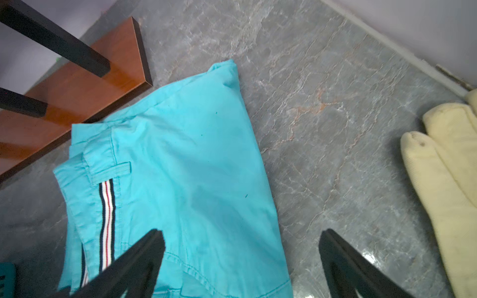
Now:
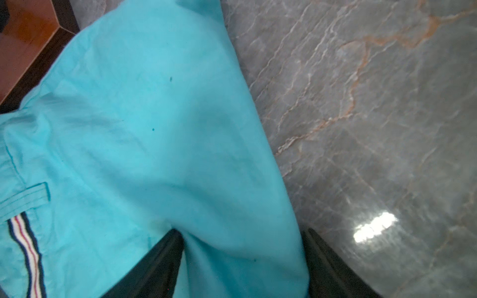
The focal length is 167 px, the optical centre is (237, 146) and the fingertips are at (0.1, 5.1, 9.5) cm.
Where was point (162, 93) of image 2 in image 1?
[209, 118]
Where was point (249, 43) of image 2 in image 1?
[248, 102]
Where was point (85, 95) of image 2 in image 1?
[163, 116]
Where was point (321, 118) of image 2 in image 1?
[279, 139]
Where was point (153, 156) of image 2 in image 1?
[199, 147]
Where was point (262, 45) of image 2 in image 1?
[254, 104]
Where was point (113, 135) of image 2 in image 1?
[179, 135]
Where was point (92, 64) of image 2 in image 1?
[172, 102]
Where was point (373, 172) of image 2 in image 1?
[300, 165]
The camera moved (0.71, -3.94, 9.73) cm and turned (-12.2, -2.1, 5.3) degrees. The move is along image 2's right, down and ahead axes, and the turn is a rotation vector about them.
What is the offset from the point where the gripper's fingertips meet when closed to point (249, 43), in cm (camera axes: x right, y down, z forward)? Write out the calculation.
Same point in image 1: (248, 102)
Lens distortion: small
With the camera's turn undone = (248, 102) rotated by (12.2, 2.1, -5.3) degrees = (249, 60)
Parallax in y = 60 - 43 = 17 px
Pixels from centre = 60 - 146 = -86 px
Depth = (focal length * move down - pixels from centre * move ahead) / parallax = (167 * (-3.94) - (-86) * 9.73) / 17 = (-657.98 - (-836.78)) / 17 = 178.8 / 17 = 10.5 cm
Right of the camera ≈ 0.7 cm
Down from the camera ≈ -6.1 cm
Offset = (right, down, depth) - fingertips = (0.7, -6.1, 10.5) - (0.1, 5.1, 9.5) = (0.6, -11.2, 1.0) cm
If I closed now, would that point be between the fingertips? no
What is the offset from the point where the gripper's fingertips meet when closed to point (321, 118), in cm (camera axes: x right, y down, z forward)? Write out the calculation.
Same point in image 1: (279, 139)
Lens distortion: small
With the camera's turn undone = (279, 139) rotated by (12.2, 2.1, -5.3) degrees = (285, 98)
Parallax in x = 285 - 321 = -36 px
Pixels from centre = 285 - 237 = 48 px
Depth = (focal length * move right - pixels from centre * move ahead) / parallax = (167 * 0.71 - 48 * 9.73) / (-36) = (118.57 - 467.04) / (-36) = -348.47 / (-36) = 9.7 cm
Right of the camera = (x - centre x) * depth / focal length = (321 - 237) * 9.7 / 167 = 4.9 cm
Down from the camera = (y - centre y) * depth / focal length = (118 - 146) * 9.7 / 167 = -1.6 cm
Offset = (right, down, depth) - fingertips = (4.9, -1.6, 9.7) - (0.1, 5.1, 9.5) = (4.8, -6.7, 0.2) cm
If I closed now, would that point be between the fingertips? no
